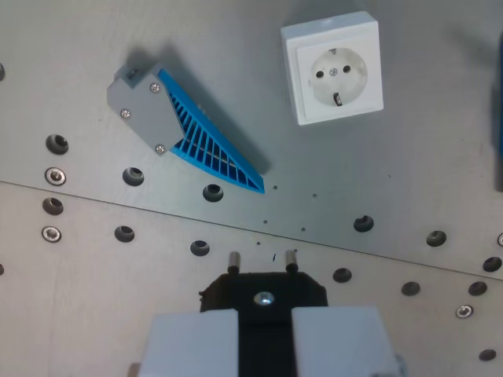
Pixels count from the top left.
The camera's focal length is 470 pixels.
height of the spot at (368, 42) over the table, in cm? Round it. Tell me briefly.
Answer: The spot at (368, 42) is 5 cm above the table.
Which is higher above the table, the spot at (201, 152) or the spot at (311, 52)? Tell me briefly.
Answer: Of the spot at (201, 152) and the spot at (311, 52), the spot at (311, 52) is higher.
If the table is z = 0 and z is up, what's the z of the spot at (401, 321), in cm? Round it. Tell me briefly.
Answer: The spot at (401, 321) is 0 cm above the table.
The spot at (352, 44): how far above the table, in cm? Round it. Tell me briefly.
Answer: Relative to the table, the height of the spot at (352, 44) is 5 cm.
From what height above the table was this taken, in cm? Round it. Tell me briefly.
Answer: The camera is 38 cm above the table.
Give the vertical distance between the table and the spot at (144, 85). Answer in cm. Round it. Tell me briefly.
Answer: Relative to the table, the height of the spot at (144, 85) is 4 cm.
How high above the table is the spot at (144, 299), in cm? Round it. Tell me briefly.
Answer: The spot at (144, 299) is 0 cm above the table.
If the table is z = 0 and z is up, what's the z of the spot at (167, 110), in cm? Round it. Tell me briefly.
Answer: Relative to the table, the height of the spot at (167, 110) is 4 cm.
